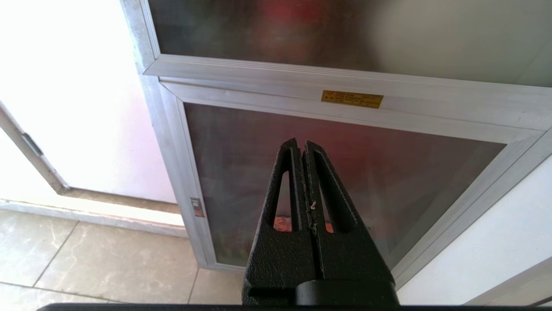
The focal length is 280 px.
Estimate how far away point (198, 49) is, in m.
0.40
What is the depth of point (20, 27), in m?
0.66
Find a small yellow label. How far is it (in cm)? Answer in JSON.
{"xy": [352, 99], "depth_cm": 42.2}
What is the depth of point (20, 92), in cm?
80.6
